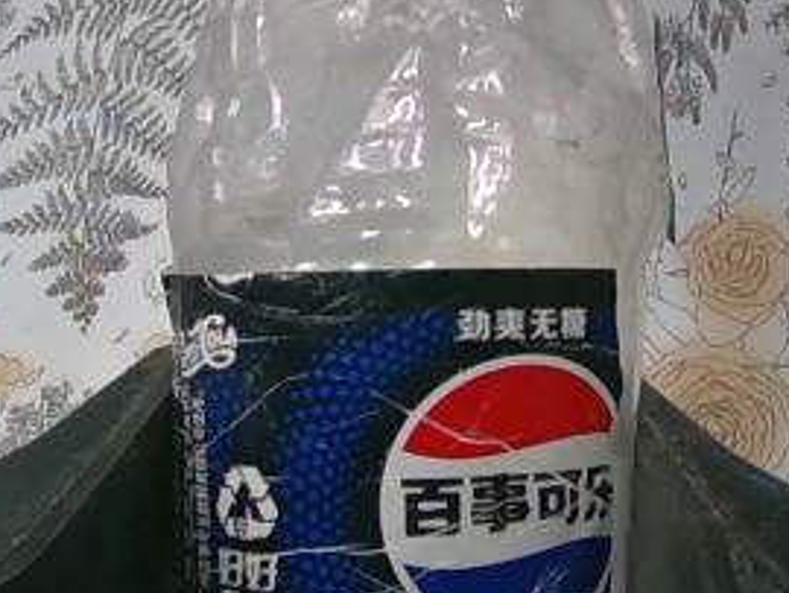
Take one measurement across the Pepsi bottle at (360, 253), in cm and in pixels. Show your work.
True size ≈ 4.6 cm
Opposite edges: (173, 250), (646, 258)
Size in the image = sqrt((646 - 173)^2 + (258 - 250)^2) = 473 px
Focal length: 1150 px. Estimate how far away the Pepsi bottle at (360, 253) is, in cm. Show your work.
Depth = focal length * true size / size in the image = 1150 * 4.6 / 473 = 11.2 cm
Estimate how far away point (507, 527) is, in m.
0.100
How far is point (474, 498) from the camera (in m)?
0.099
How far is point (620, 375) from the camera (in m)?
0.109
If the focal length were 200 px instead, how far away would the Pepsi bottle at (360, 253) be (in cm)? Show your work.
Depth = focal length * true size / size in the image = 200 * 4.6 / 473 = 1.9 cm
